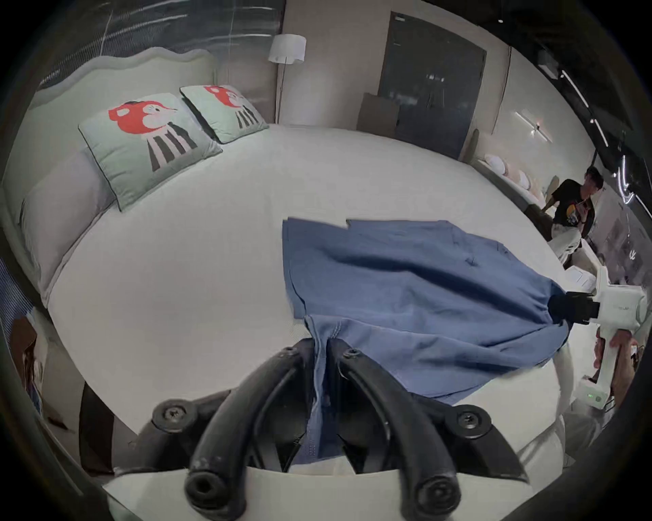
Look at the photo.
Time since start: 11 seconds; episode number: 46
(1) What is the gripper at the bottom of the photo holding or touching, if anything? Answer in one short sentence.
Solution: It is touching the edge of a blue piece of clothing.
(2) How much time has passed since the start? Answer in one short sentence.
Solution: 11 seconds have passed since the start.
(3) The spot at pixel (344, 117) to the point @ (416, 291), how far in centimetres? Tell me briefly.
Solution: Around 273.2 centimetres, point to point.
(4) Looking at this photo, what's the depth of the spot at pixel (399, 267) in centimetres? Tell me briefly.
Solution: 22.9 centimetres.
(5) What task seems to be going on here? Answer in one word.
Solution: Folding
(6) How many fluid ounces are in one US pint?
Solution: 16 fluid ounces
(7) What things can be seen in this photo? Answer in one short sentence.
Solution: There is a bed with pillows, a blue garment, black gripper jaws, a white handheld device, a lamp, a dark door and a person in the background.
